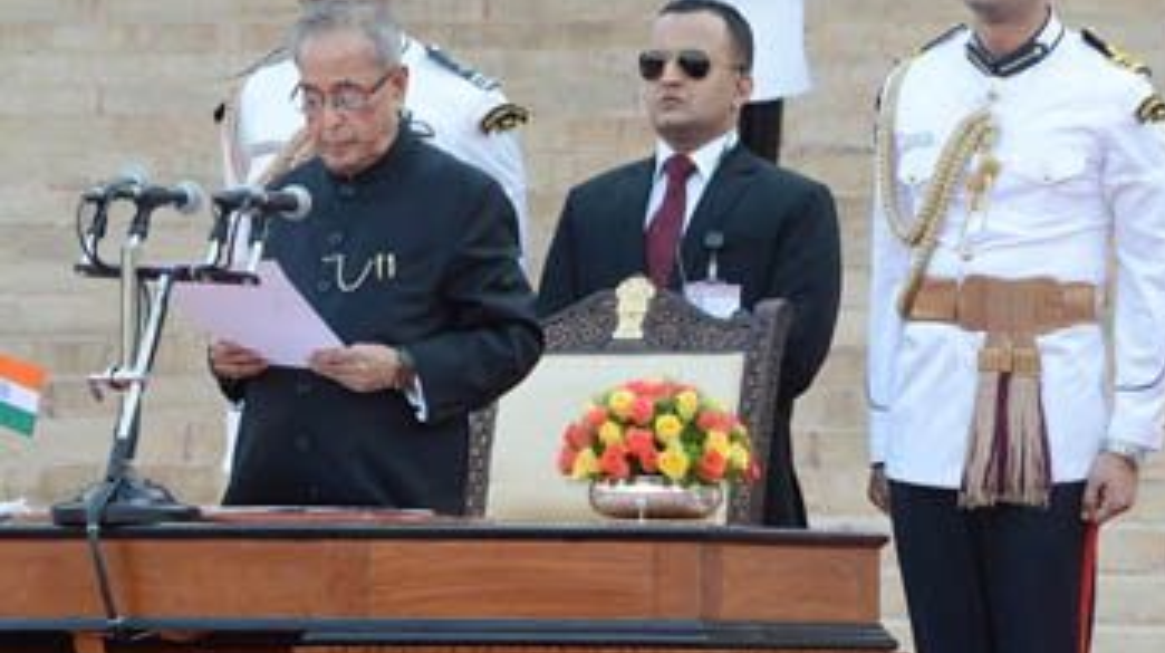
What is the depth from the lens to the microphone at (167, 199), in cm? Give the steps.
Opposite edges: (140, 193), (204, 200)
Real size across the view ≈ 10.6 cm
Size in the image = sqrt((204 - 140)^2 + (200 - 193)^2) = 64 px
Focal length ≈ 8210 px
Distance from the camera = focal length * real size / size in the image = 8210 * 10.6 / 64 = 1359.8 cm
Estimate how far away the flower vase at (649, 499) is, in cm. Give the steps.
Opposite edges: (588, 499), (726, 499)
Real size across the view ≈ 23.0 cm
Size in the image = 726 - 588 = 138 px
Distance from the camera = focal length * real size / size in the image = 8210 * 23.0 / 138 = 1368.3 cm
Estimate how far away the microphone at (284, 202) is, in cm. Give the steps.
Opposite edges: (266, 202), (312, 202)
Real size across the view ≈ 7.7 cm
Size in the image = 312 - 266 = 46 px
Distance from the camera = focal length * real size / size in the image = 8210 * 7.7 / 46 = 1374.3 cm
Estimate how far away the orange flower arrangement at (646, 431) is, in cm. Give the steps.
Opposite edges: (562, 437), (752, 442)
Real size across the view ≈ 31.8 cm
Size in the image = sqrt((752 - 562)^2 + (442 - 437)^2) = 190 px
Distance from the camera = focal length * real size / size in the image = 8210 * 31.8 / 190 = 1374.1 cm
